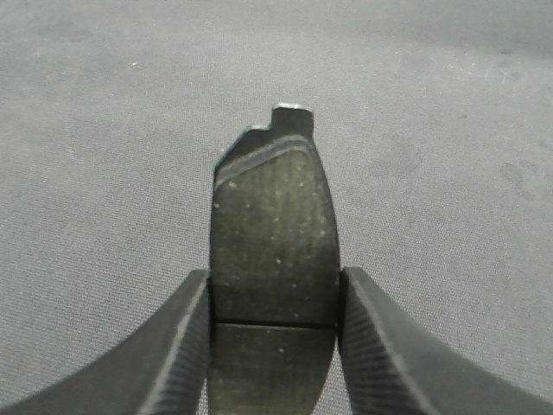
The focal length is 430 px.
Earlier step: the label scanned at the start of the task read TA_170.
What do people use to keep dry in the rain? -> An umbrella or raincoat
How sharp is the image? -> Somewhat soft, with blurry gripper fingers
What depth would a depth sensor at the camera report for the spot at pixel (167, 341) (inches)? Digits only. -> 3.1
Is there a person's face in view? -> No, there isn't
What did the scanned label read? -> The scanned label read TA_170.
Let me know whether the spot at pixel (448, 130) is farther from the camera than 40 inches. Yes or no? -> No
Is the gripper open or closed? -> Partly open, fingers apart
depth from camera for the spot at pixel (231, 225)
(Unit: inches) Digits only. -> 4.1
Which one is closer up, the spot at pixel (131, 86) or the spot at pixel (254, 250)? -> spot at pixel (254, 250)
